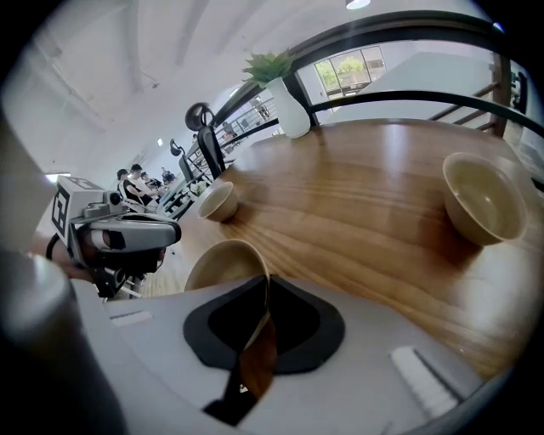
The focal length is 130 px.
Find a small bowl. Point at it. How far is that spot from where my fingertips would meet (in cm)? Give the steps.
Where the fingertips would meet: pixel (261, 273), depth: about 10.7 cm
Small bowl: pixel (219, 198), depth: about 34.8 cm
Forward = object depth - fingertip depth = 34.8 - 10.7 = 24.1 cm
Right of the fingertips: about -13.2 cm
Down from the fingertips: about -9.5 cm
Straight-line distance = sqrt(forward^2 + right^2 + down^2) = sqrt(24.1^2 + (-13.2)^2 + (-9.5)^2) = 29.1 cm
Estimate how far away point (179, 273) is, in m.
0.28
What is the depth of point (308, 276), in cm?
13.9
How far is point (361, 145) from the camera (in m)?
0.23
